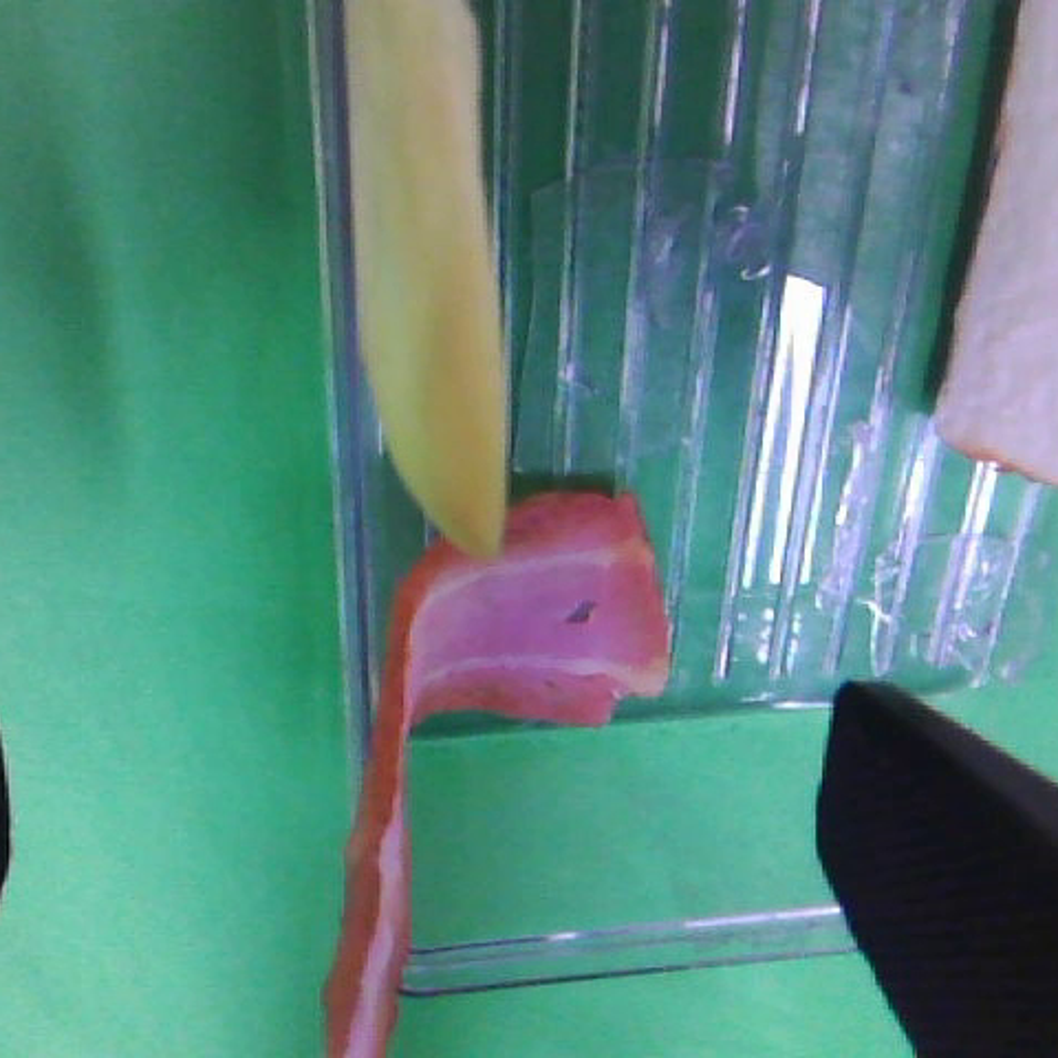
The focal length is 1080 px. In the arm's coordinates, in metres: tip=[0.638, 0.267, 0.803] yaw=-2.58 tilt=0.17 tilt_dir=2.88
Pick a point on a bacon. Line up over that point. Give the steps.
Bacon: at (545, 633)
Spot straight below the gripper: (359, 477)
Offset right in the picture: about 0.033 m
Offset up in the picture: about -0.032 m
Picture right, in the arm's axes = (cos(yaw), sin(yaw)) = (cos(-2.58), sin(-2.58)) = (-0.846, -0.533)
Picture up, in the arm's axes = (-sin(yaw), cos(yaw)) = (0.533, -0.846)
Move = offset right * picture right + offset up * picture up = 0.033 * (-0.846, -0.533) + (-0.032) * (0.533, -0.846) = (-0.045, 0.009) m
Target = tip + move = (0.638, 0.267) + (-0.045, 0.009) = (0.593, 0.276) m
Distance to move = sqrt((-0.045)^2 + 0.009^2) = 0.046 m
Already lined up (within 0.02 m)? 0.046 >= 0.02, so no
